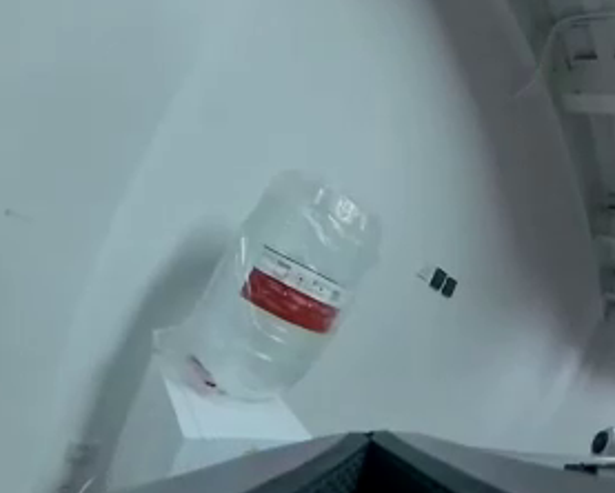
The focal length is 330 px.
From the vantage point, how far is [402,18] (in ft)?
3.469

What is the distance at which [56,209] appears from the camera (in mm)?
488

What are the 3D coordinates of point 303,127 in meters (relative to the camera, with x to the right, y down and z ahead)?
(-0.013, -0.348, 0.957)

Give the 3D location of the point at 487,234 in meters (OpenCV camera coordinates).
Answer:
(0.937, -0.073, 1.627)

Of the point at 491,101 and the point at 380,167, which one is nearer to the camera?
the point at 380,167

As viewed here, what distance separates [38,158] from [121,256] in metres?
0.342

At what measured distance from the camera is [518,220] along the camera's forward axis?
5.872 feet

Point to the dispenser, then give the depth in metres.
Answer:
(225,414), 0.581 metres

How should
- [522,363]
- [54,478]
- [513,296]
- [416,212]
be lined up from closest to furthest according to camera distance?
1. [54,478]
2. [416,212]
3. [513,296]
4. [522,363]

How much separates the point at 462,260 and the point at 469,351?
0.644 m

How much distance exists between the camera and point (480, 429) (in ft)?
7.248

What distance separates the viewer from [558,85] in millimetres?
1680

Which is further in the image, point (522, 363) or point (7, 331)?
point (522, 363)

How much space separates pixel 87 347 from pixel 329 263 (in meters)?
0.655

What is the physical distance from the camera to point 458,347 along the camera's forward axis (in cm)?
173.1

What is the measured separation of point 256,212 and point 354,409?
3.778ft

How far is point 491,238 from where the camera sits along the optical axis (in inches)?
65.37

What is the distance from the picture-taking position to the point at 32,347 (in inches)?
22.53
